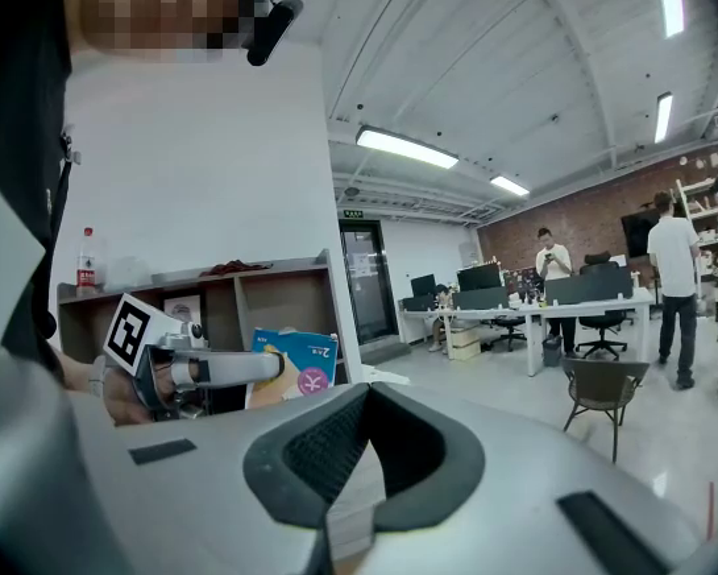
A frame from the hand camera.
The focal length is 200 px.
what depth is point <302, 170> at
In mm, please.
Its depth is about 716 mm.
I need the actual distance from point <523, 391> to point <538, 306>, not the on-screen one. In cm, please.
About 84.2 cm.
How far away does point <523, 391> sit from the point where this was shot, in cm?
Roughly 144.0 cm.
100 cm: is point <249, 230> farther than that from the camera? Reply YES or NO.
NO
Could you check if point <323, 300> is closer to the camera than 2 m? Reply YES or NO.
YES
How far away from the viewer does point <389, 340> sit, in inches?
Estimated at 152.1 in.
